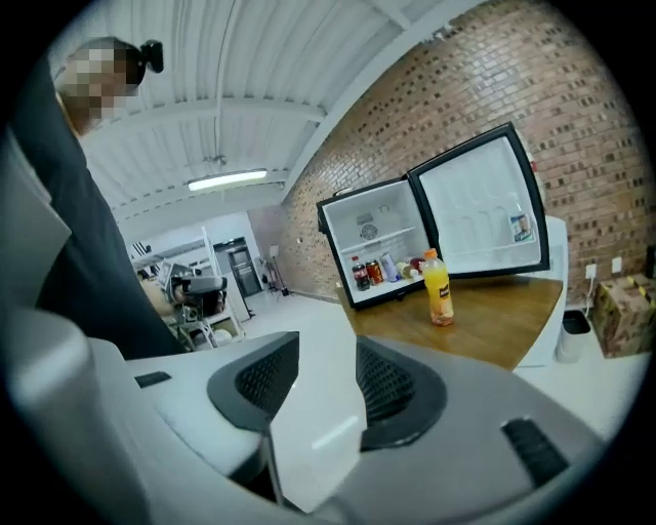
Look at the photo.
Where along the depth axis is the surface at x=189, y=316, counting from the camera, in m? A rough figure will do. The z-distance from the camera to the surface at x=189, y=316 is 0.25 meters.
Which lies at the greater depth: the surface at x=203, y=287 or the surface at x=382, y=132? Between the surface at x=203, y=287 and the surface at x=382, y=132, the more distant from the lens is the surface at x=382, y=132.
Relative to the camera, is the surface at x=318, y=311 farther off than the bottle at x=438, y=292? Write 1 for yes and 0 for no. 1
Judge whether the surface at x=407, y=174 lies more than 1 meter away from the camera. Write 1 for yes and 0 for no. 0
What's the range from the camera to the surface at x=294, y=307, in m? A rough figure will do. Relative to the camera, the surface at x=294, y=307 sits at a depth of 3.61 meters.
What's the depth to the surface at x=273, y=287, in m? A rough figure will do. The distance from the camera to the surface at x=273, y=287 is 5.17 meters.
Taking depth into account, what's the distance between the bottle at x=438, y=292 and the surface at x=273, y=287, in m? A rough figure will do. From the bottle at x=438, y=292 to the surface at x=273, y=287 it is 5.37 meters.
